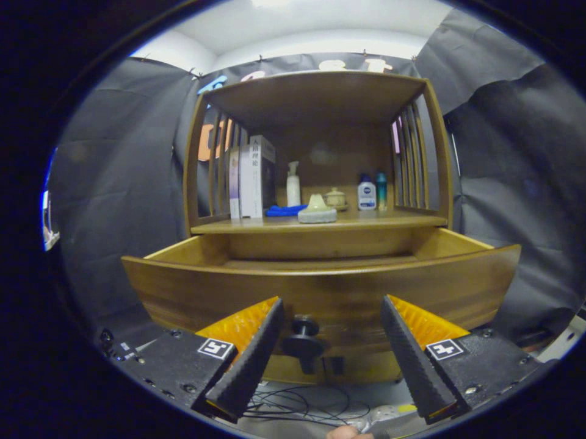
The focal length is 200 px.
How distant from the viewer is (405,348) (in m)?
0.07

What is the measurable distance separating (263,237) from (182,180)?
1.05 metres

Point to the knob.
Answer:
(303, 339)

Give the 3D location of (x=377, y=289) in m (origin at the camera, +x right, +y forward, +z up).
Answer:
(0.068, 0.143, -0.068)

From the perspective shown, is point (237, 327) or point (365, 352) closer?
point (237, 327)

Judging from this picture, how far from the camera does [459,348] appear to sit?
41 mm

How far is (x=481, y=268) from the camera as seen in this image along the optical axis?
121mm

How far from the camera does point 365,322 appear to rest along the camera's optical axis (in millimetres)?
147

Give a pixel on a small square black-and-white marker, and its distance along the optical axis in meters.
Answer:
(215, 348), 0.067 meters

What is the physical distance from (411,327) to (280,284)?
0.11 metres

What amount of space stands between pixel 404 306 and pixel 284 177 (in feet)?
2.10

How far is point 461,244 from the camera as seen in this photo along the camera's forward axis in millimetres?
215

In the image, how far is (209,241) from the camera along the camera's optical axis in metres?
0.42

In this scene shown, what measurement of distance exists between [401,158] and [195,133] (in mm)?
589

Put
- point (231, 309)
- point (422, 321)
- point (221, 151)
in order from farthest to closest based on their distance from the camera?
1. point (221, 151)
2. point (231, 309)
3. point (422, 321)

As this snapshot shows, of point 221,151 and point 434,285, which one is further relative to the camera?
point 221,151

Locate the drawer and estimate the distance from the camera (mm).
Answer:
(319, 292), 153 mm

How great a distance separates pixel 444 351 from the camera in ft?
0.15

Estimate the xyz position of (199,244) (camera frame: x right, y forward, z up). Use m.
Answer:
(-0.203, 0.385, -0.058)

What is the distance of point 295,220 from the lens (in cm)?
42.9
